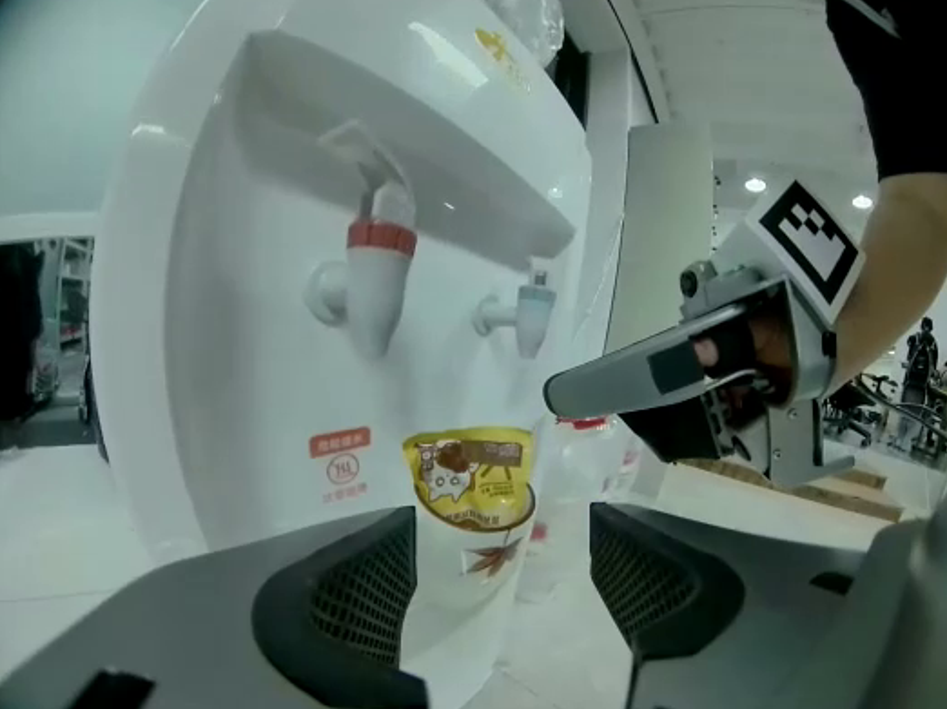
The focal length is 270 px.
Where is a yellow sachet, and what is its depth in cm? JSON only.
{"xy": [470, 477], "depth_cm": 16.8}
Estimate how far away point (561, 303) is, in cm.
26.6
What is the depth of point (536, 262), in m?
0.17
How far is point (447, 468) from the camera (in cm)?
16.5
